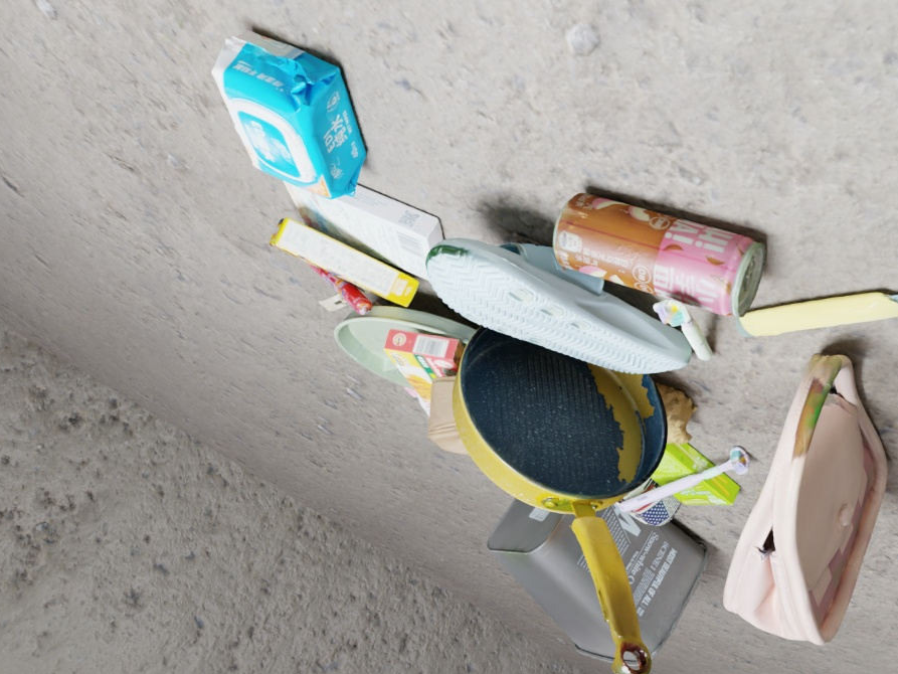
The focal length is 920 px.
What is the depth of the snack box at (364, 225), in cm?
88.3
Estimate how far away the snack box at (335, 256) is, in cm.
92.1
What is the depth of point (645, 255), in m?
0.640
